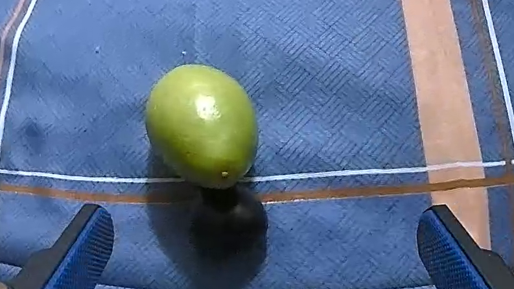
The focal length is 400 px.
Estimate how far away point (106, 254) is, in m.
0.109
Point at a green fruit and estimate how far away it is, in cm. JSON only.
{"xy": [200, 119], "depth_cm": 11.8}
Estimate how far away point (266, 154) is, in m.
0.151
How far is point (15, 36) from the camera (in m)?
0.181
